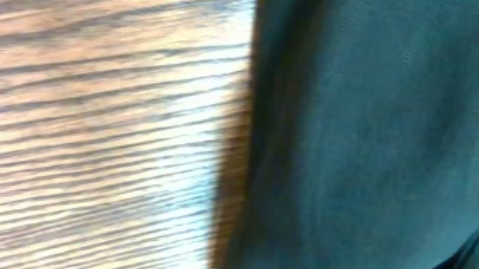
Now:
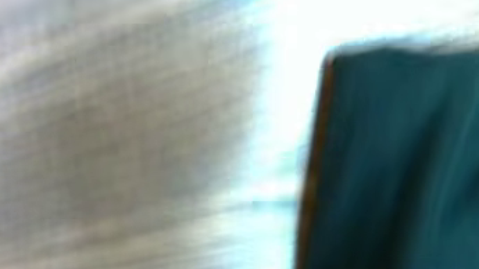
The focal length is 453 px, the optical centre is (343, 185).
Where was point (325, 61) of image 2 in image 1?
out of view
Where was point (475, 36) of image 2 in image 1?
out of view
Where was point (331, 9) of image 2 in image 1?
out of view
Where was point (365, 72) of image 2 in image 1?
out of view
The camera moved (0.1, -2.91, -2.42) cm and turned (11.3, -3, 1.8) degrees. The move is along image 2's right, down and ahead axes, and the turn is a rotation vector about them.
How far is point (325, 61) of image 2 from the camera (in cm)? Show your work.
Same point in image 1: out of view, so can't triangulate
Estimated depth ~ 17.2 cm
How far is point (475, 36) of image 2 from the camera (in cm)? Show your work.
Same point in image 1: out of view, so can't triangulate
Estimated depth ~ 17.9 cm
